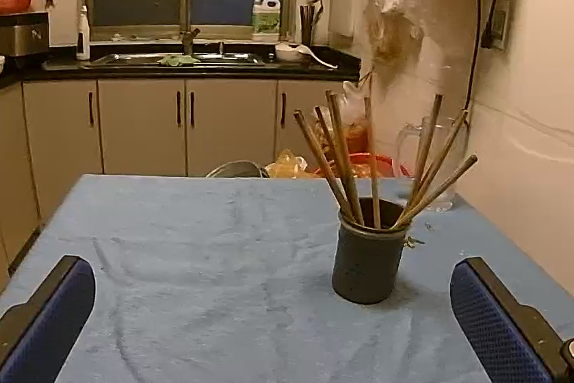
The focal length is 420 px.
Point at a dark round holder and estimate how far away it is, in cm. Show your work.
Location: (367, 255)
Endpoints: (336, 247), (401, 255)
Apparent size = √((401 - 336)² + (255 - 247)²) = 65 px
Real size ≈ 7.1 cm
Distance from the camera = focal length × real size / apparent size = 420 × 7.1 / 65 = 45.9 cm
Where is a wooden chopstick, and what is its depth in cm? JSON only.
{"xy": [332, 181], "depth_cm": 43.1}
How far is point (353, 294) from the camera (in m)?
0.440
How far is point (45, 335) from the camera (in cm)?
7.8
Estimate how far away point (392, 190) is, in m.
0.752
